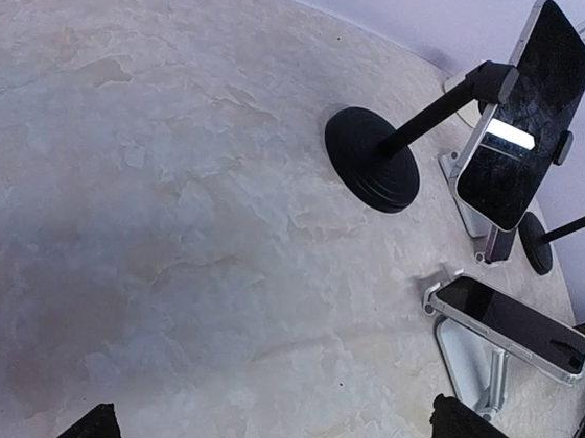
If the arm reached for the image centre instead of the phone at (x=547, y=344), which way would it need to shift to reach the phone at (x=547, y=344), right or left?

right

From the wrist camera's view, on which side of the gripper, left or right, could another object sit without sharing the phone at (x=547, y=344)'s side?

left

